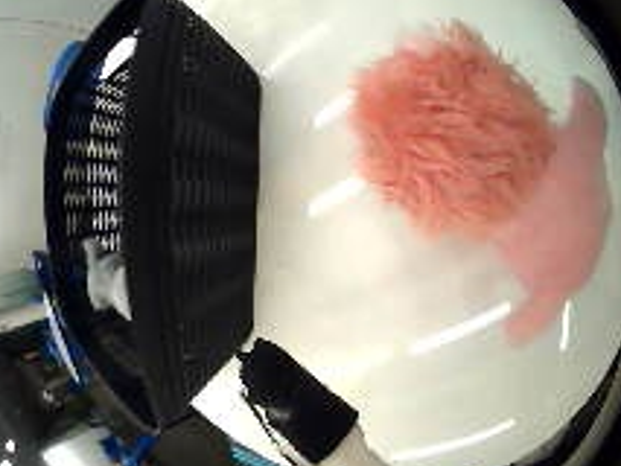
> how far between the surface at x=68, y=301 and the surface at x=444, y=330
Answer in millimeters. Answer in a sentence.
It's about 472 mm.
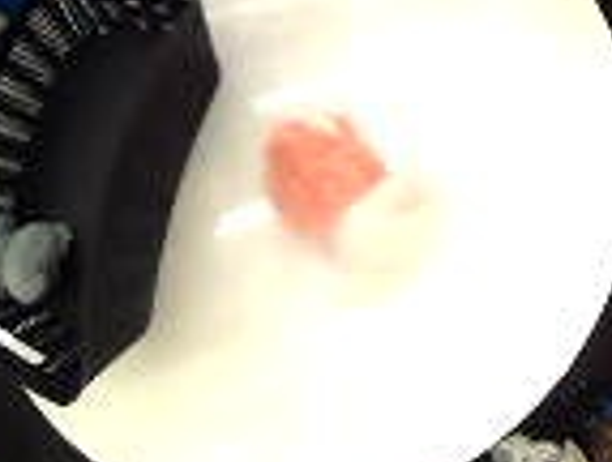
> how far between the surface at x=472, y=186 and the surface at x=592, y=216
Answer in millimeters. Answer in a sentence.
It's about 199 mm.
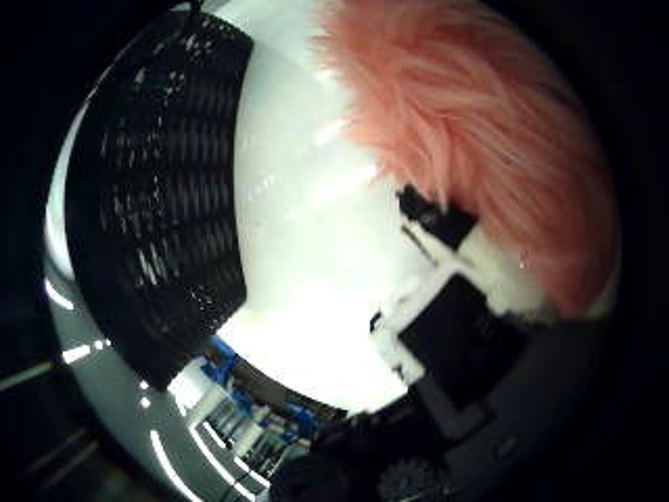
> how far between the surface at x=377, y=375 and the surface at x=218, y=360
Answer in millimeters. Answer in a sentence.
It's about 5618 mm.
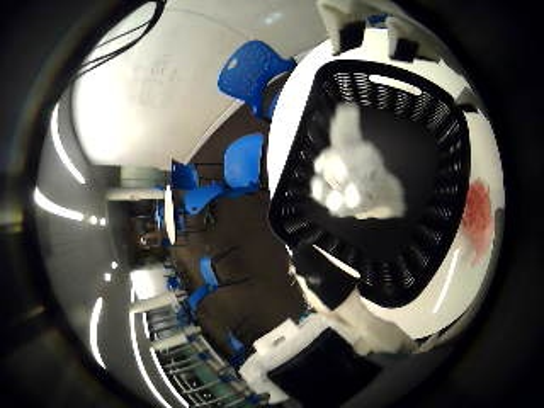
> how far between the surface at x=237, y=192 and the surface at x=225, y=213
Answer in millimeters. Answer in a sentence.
It's about 1441 mm.
